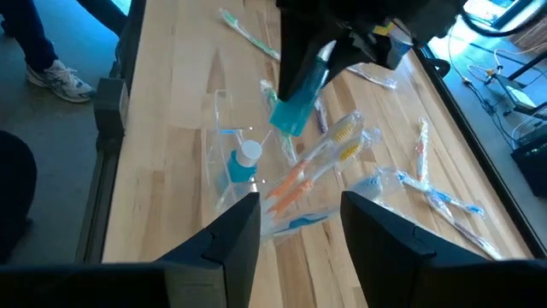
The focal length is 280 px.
distance gripper fingertips→the tube?
(1) 9.0 cm
(2) 14.6 cm

2

